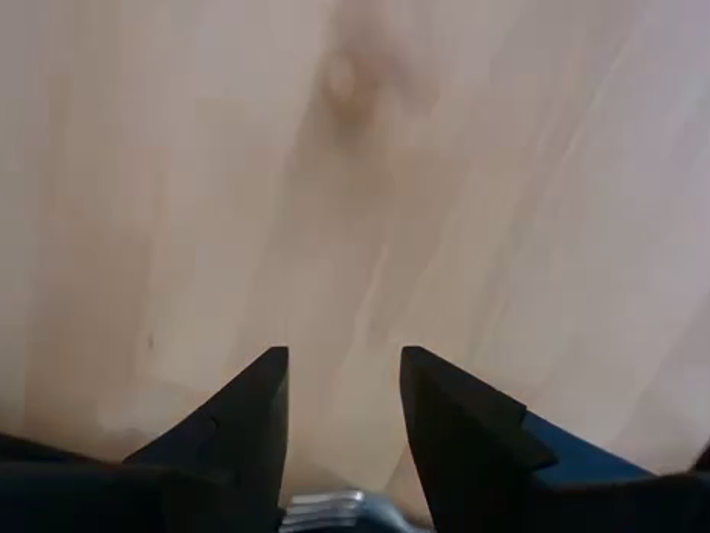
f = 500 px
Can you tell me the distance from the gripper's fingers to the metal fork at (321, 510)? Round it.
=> around 18 cm
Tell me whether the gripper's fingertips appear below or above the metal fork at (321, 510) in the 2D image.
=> above
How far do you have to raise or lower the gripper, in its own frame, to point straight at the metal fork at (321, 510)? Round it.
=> 14 cm down
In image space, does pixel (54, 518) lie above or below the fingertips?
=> below
